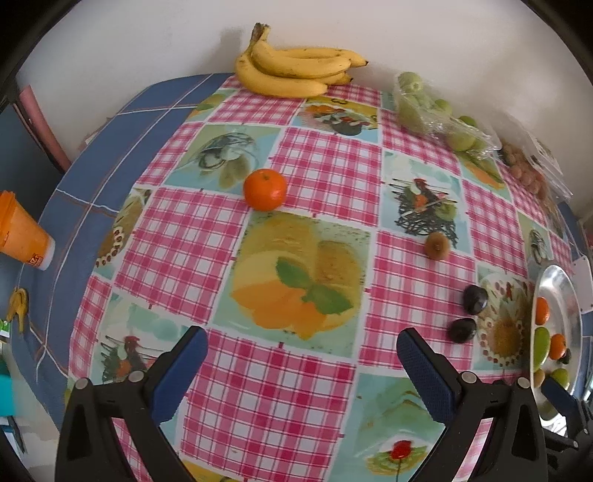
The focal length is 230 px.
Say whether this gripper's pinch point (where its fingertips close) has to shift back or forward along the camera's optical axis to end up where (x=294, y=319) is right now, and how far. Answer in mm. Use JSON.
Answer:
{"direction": "forward", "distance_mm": 40}

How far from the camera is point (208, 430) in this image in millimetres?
132

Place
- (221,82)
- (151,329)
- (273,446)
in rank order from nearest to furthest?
(273,446) → (151,329) → (221,82)

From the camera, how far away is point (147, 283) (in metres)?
0.175

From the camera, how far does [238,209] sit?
0.206m

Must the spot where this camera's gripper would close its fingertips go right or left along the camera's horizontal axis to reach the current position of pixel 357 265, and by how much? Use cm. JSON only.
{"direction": "right", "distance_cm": 4.9}

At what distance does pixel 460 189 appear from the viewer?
0.755 feet

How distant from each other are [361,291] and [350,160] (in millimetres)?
149

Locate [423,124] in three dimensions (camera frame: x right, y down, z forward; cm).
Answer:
(16.6, -18.5, 23.5)

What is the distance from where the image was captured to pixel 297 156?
23.4 centimetres

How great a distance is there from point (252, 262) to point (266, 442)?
148mm

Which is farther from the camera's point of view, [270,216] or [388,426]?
[270,216]

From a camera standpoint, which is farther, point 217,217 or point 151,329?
point 217,217

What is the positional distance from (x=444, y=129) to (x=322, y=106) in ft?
0.595

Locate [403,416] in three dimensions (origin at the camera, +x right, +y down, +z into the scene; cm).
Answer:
(8.4, 12.8, 14.0)

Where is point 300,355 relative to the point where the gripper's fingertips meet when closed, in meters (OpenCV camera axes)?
(0.000, 0.036, 0.030)

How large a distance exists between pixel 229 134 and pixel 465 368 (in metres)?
0.370

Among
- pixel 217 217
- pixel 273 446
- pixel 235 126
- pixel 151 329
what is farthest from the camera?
pixel 235 126

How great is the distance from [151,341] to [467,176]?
0.417m

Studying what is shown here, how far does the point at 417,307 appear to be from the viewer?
0.177 m

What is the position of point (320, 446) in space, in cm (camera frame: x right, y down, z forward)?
(1.5, 14.2, 13.1)

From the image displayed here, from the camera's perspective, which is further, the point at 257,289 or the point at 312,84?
the point at 312,84

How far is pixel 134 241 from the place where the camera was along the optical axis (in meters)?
0.192

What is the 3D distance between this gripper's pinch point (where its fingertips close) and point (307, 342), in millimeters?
44

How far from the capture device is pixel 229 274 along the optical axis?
0.183m

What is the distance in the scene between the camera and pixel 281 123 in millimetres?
255

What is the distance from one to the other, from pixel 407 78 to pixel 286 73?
0.186 m
